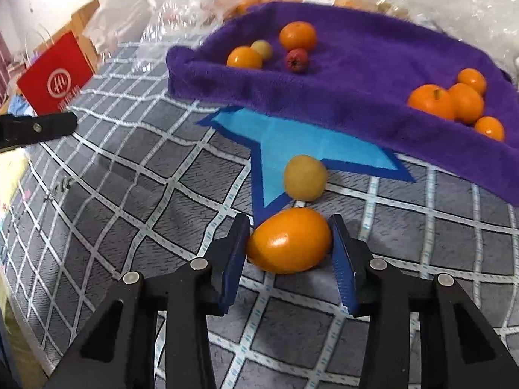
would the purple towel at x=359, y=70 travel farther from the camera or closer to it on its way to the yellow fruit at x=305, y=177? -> closer
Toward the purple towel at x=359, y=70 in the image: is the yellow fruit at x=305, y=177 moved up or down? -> up
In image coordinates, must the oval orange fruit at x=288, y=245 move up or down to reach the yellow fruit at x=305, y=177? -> up
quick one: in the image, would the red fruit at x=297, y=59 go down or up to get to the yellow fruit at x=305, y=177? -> down
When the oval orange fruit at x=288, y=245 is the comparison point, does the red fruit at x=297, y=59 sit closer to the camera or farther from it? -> farther
